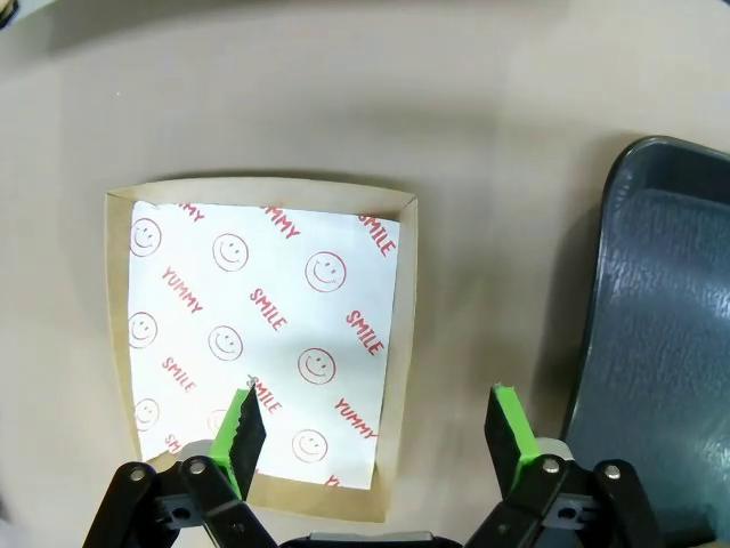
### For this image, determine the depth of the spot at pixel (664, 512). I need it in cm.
17.6 cm.

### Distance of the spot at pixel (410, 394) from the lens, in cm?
18.2 cm.

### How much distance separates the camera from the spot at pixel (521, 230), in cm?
16.0 cm.

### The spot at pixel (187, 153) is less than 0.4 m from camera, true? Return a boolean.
True

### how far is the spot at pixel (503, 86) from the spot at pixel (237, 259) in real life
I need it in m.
0.133 m.

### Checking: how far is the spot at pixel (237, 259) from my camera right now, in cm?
17.2 cm.

